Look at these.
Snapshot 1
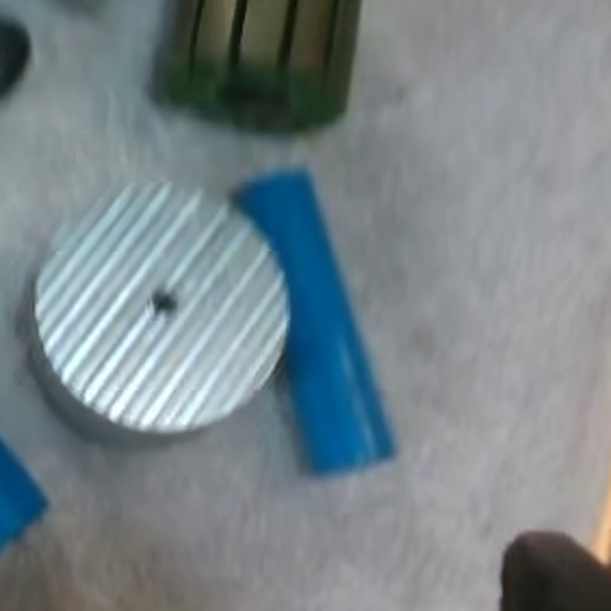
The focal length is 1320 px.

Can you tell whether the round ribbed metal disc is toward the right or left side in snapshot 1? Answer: Left.
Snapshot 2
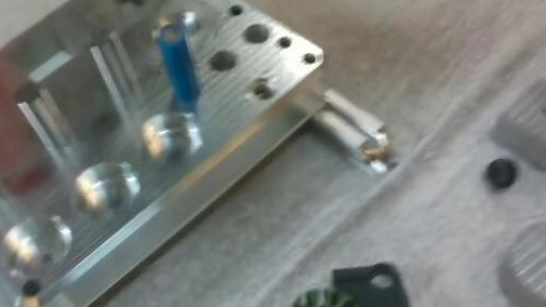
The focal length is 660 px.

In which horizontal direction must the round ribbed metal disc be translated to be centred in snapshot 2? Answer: Left.
